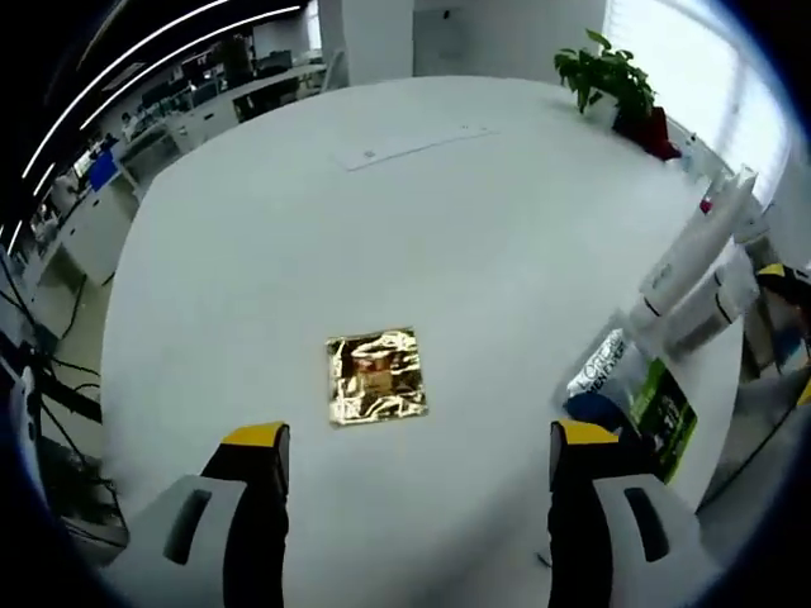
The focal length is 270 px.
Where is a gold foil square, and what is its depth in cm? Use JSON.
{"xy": [375, 376], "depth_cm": 17.5}
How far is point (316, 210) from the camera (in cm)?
27.2
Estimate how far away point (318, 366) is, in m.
0.179
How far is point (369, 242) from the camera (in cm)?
24.2
